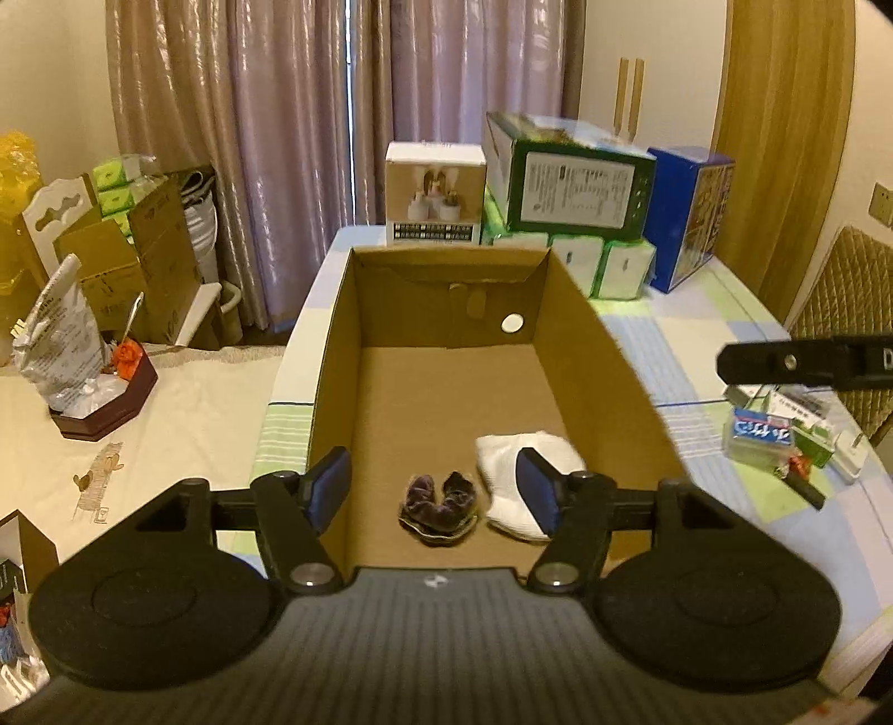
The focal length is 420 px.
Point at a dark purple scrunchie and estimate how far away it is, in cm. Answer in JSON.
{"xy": [442, 510], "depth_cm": 29.1}
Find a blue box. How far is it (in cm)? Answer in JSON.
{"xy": [690, 215], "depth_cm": 52.7}
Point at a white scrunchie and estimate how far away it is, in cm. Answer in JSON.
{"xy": [502, 473], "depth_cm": 31.6}
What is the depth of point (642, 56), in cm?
80.6
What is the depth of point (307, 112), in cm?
126.8
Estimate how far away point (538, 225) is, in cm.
52.7
